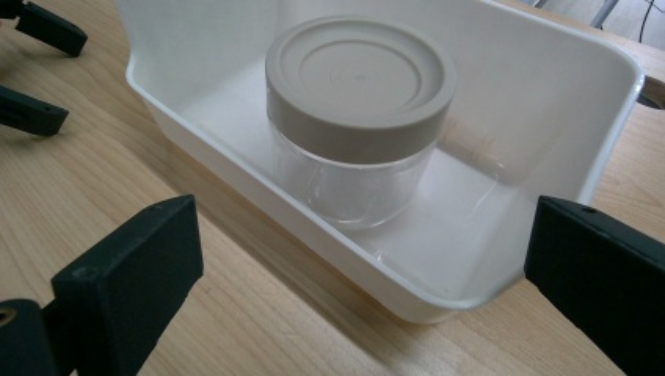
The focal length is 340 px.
Assess if the lidded jar at (356, 118) is at a larger distance from the camera than the white tray at (549, 71). Answer: no
Estimate depth: the surface at (85, 184). Answer: 20.8 centimetres
Compute the depth of the surface at (372, 137) in camera coordinates. Answer: 12.0 centimetres
Check if the surface at (254, 348) is closer to camera than the surface at (135, 229). Answer: no
What's the camera depth reading for the surface at (146, 256)? Answer: 6.8 centimetres
The surface at (577, 243) is how far from the camera? Answer: 7.6 centimetres
